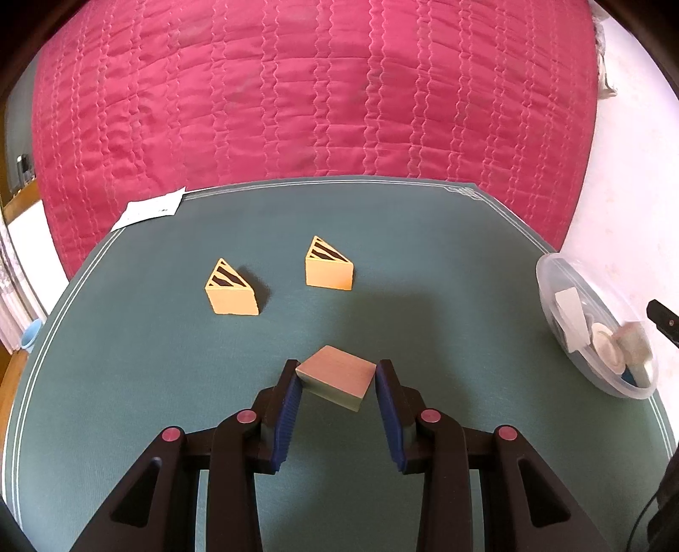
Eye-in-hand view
Locate the red quilted cloth and estimate the distance from the camera (centimeters).

(318, 94), 38.1 centimetres

distance from the surface at (345, 482) to the surface at (192, 404)? Answer in a sentence.

The real-world distance between the surface at (345, 482) and the surface at (192, 404) is approximately 11.0 centimetres.

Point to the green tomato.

There isn't a green tomato in this view.

What's the depth of the white paper slip located at (149, 210) in this frame? Answer in a sentence.

The white paper slip located at (149, 210) lies at roughly 36.2 centimetres from the camera.

Can the camera see the bowl right now?

yes

